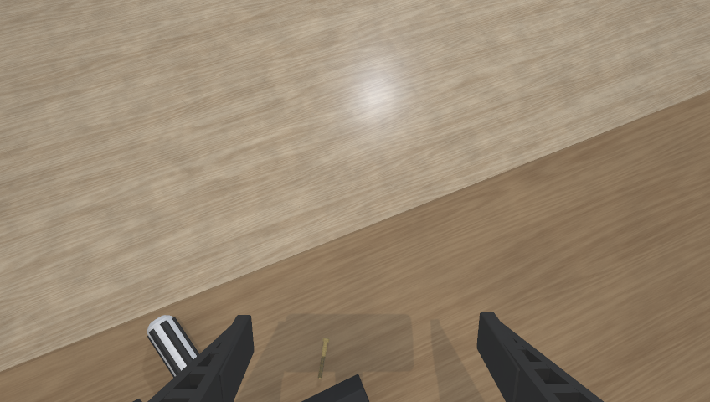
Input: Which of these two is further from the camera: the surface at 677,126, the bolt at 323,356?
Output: It would be the surface at 677,126.
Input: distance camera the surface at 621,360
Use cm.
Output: That's 24.6 centimeters.
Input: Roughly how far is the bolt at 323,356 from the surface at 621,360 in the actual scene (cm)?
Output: Approximately 21.4 centimeters.
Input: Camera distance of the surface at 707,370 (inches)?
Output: It's about 9.7 inches away.
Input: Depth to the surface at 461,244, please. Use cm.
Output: Depth: 26.3 centimeters.
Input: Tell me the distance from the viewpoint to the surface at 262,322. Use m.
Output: 0.240 meters or so.
